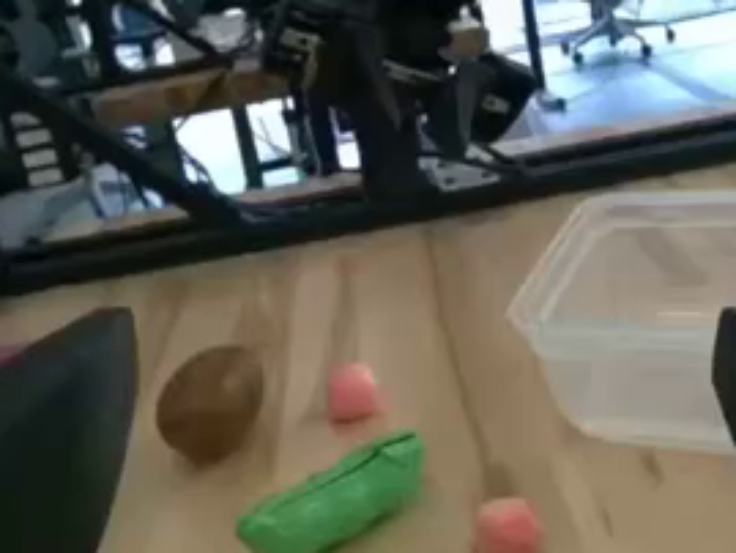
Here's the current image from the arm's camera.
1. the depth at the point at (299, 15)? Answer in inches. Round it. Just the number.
21
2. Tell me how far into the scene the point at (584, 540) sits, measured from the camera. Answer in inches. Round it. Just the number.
14
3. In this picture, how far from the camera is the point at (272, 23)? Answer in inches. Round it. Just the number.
22
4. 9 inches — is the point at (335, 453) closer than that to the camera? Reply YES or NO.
NO
